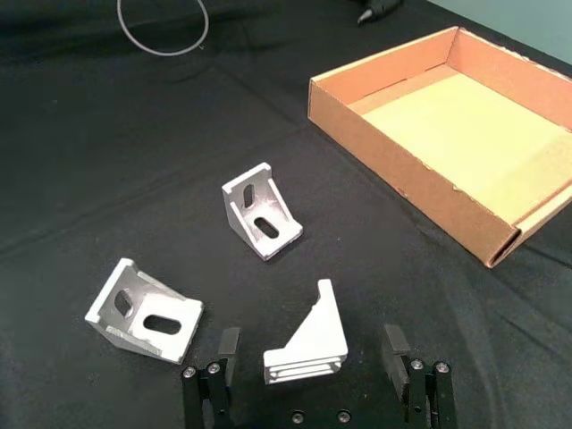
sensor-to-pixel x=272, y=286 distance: 222 millimeters
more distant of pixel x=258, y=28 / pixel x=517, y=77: Pixel x=258, y=28
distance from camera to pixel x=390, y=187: 277 millimeters
